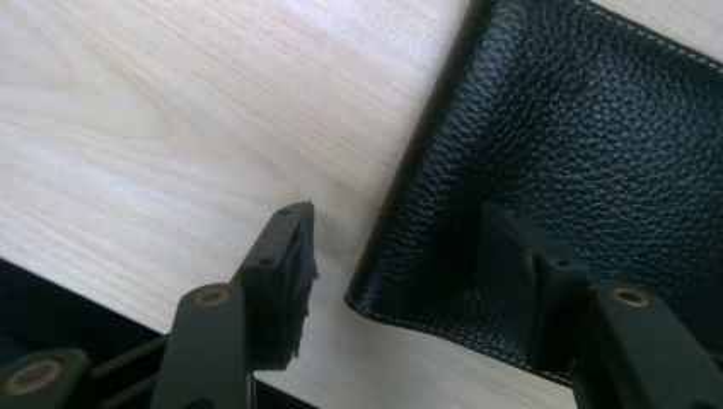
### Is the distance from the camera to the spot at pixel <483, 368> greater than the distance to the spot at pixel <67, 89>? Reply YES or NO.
YES

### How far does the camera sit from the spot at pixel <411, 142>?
around 11.4cm

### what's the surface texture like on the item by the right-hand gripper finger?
pebbled, grainy leather

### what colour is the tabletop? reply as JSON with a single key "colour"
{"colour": "light beige"}

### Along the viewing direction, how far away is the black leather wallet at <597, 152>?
around 10.8cm

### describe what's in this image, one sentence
A robot gripper's two dark fingers are open around the corner of a black leather wallet lying on a light wood-grain table.

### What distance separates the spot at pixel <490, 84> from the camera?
around 10.3cm

